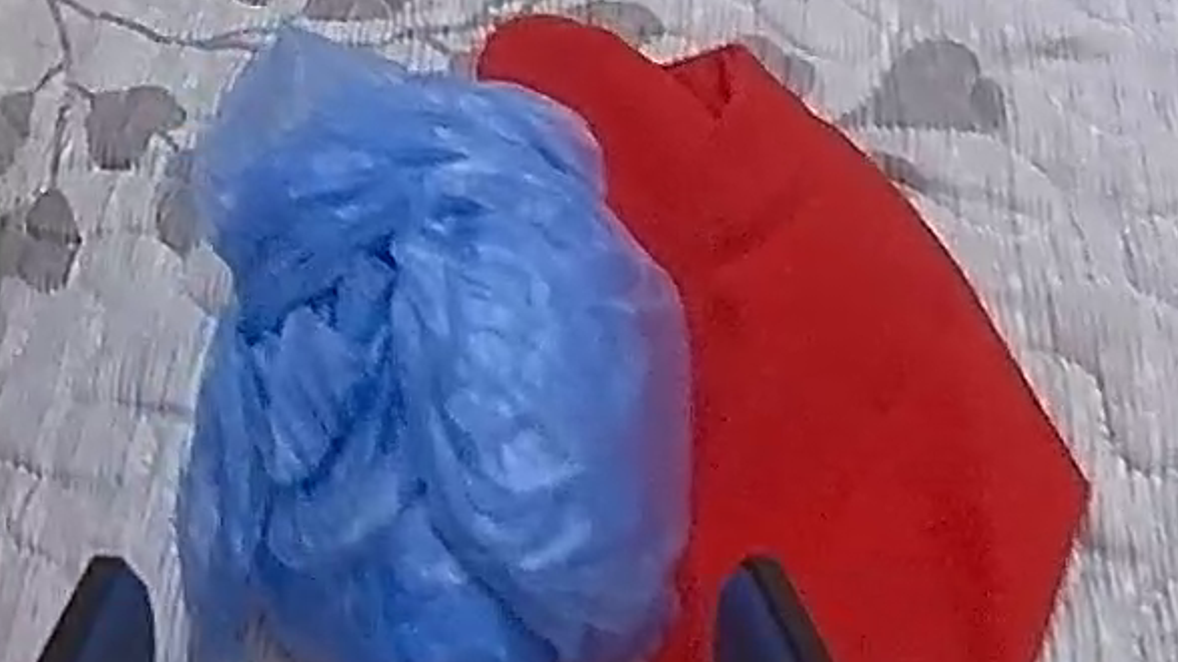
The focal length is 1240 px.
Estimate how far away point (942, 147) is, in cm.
20.0
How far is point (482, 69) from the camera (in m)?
0.23
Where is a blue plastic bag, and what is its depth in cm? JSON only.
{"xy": [444, 412], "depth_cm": 13.9}
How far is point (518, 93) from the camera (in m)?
0.17
